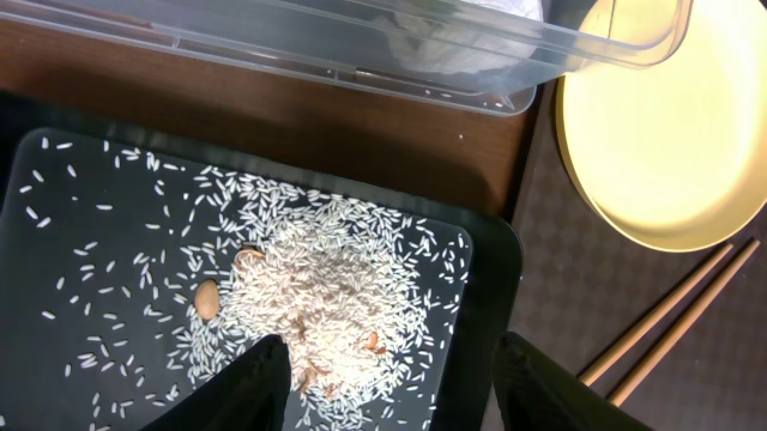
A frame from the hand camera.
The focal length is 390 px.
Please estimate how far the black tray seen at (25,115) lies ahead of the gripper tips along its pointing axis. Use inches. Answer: Approximately 4.2 inches.
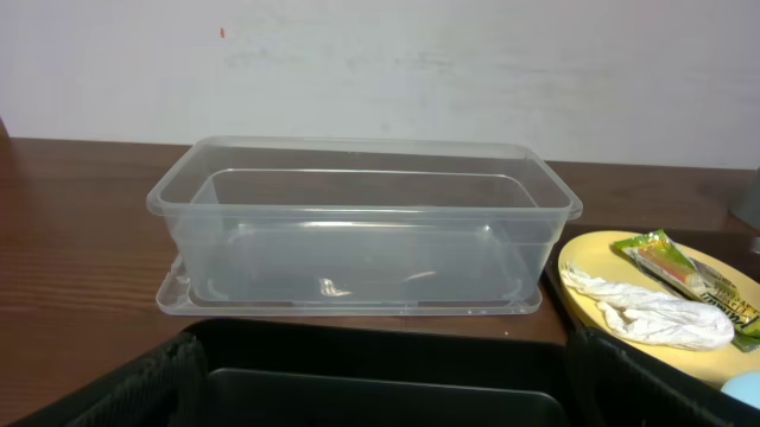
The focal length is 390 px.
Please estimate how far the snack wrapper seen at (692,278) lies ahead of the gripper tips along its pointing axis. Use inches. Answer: Approximately 8.8 inches.
